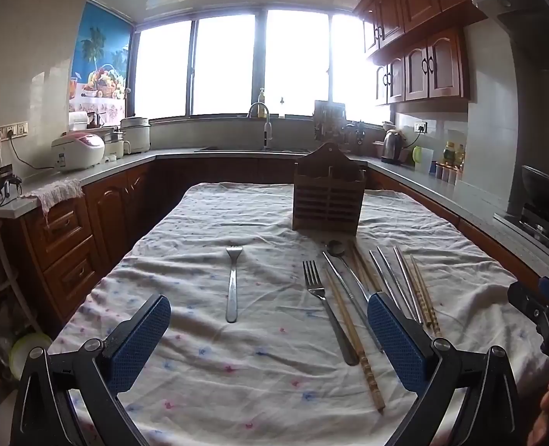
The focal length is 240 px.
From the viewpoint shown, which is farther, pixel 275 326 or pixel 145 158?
pixel 145 158

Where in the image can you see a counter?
(240, 378)

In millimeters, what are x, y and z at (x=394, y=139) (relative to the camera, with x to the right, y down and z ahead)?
(835, -578, 1429)

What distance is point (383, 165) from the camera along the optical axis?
1340 mm

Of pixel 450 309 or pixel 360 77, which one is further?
pixel 360 77

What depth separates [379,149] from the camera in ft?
5.531

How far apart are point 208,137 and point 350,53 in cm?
162.8

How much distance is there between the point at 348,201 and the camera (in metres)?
0.470

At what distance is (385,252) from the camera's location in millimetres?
423

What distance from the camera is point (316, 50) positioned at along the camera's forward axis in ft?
6.063

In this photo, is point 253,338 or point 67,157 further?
point 67,157

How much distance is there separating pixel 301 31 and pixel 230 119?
3.951 ft

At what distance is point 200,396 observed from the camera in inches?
6.26

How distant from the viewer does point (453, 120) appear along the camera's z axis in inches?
43.81

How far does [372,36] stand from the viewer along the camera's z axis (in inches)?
56.29

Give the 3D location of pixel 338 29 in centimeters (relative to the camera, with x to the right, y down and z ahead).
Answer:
(65.8, -194.4, 175.3)

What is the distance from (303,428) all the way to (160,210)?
1.637m

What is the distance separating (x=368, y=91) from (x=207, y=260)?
2.300 metres
